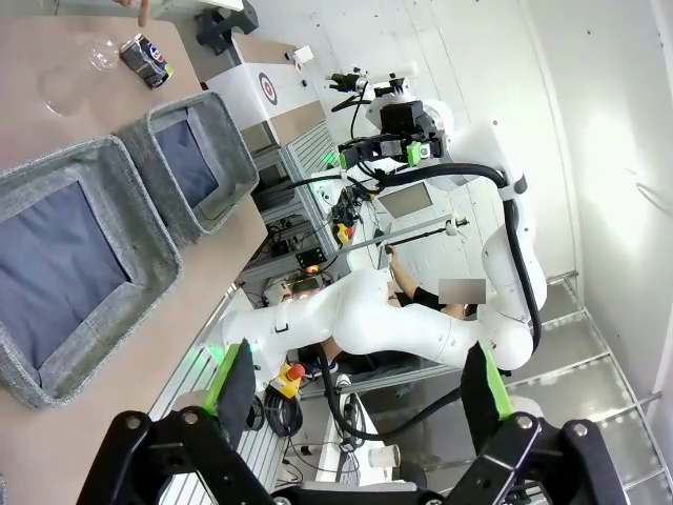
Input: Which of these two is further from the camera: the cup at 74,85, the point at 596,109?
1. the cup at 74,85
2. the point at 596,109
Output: 2.
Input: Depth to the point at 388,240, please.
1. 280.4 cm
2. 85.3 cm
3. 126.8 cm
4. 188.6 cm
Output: 1.
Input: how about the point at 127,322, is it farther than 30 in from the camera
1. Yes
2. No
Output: 2.
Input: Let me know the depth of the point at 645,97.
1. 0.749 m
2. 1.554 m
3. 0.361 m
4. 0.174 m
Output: 2.
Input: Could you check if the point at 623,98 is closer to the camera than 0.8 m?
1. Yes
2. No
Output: 2.
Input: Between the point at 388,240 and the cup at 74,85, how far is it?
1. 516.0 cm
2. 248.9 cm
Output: 2.
